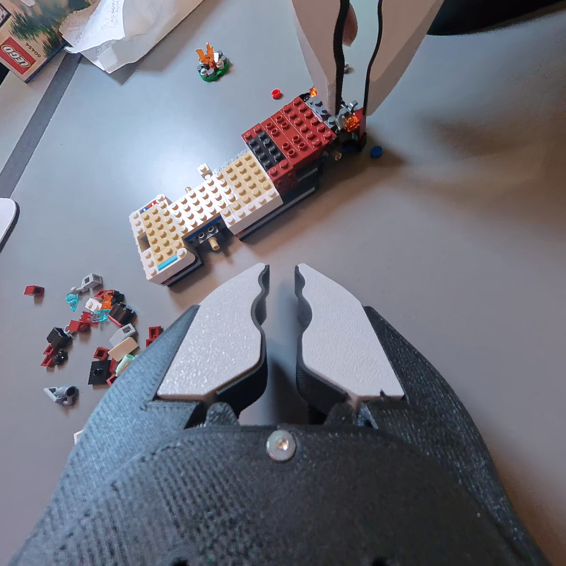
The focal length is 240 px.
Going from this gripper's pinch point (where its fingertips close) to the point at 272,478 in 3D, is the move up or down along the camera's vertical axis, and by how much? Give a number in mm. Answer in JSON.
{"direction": "down", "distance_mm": 46}

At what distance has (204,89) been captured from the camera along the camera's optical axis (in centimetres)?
24.0

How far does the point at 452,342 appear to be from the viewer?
0.399ft

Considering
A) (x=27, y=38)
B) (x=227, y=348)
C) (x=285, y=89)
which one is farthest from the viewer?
(x=27, y=38)

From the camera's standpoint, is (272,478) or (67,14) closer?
(272,478)

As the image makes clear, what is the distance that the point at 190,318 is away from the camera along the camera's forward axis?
0.088 m

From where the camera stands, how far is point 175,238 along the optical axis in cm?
16.6

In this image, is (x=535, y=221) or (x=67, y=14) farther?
(x=67, y=14)

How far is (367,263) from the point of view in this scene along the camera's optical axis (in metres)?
0.145

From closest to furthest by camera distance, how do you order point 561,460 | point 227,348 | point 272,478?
1. point 272,478
2. point 227,348
3. point 561,460

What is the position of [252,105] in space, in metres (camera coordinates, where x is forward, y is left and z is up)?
(0.214, 0.027, 0.160)

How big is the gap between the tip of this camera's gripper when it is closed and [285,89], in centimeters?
17.3

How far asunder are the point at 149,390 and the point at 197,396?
0.013 meters

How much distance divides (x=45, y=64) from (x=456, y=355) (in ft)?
2.106

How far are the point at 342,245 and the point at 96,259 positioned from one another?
212 millimetres

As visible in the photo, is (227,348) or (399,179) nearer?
(227,348)

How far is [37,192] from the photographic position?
0.268 metres

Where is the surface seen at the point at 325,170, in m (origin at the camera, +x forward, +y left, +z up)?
(0.173, -0.031, 0.082)

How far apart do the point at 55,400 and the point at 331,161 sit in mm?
262

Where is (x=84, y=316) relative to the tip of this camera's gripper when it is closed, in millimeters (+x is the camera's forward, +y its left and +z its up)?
(47, 159, -36)

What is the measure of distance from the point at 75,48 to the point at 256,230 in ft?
1.324

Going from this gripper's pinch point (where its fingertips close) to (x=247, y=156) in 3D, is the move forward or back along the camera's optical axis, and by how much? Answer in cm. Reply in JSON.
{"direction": "forward", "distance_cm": 2.5}

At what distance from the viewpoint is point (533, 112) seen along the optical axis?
144 millimetres

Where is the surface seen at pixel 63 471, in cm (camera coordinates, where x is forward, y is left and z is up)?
(15.9, 14.7, -12.6)

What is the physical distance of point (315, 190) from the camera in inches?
6.61

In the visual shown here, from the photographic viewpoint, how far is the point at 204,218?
0.537 ft

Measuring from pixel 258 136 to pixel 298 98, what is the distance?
0.036 metres
